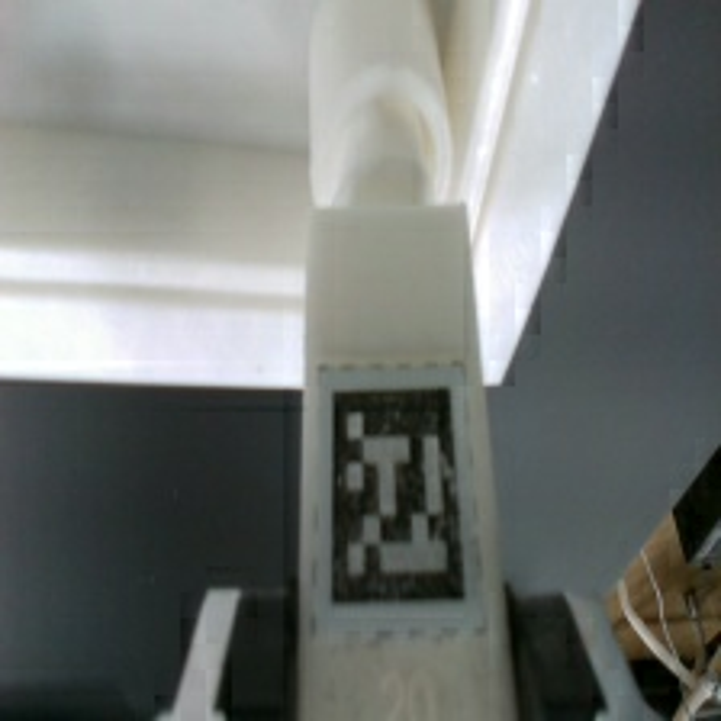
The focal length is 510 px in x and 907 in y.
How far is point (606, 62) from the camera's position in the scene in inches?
4.20

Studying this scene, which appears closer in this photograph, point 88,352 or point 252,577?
point 88,352

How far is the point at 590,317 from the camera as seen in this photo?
0.193 meters

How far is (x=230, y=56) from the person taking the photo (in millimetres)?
131

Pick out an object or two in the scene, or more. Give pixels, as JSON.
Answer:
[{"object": "leg", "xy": [394, 355]}]

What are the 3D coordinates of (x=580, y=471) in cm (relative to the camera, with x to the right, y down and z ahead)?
(10.5, 3.2, 24.8)

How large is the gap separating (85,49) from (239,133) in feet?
0.127

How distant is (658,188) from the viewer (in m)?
0.165

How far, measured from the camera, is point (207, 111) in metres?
0.138

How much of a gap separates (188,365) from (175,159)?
32mm

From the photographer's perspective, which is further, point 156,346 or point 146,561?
point 146,561

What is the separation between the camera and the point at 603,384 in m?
0.214

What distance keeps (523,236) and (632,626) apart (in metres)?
2.413

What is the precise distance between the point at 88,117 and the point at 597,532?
26.4 cm

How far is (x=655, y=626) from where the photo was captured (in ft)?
7.520

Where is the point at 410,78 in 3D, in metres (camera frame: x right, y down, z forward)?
(0.010, -0.033, 0.109)

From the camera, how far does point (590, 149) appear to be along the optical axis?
155 mm
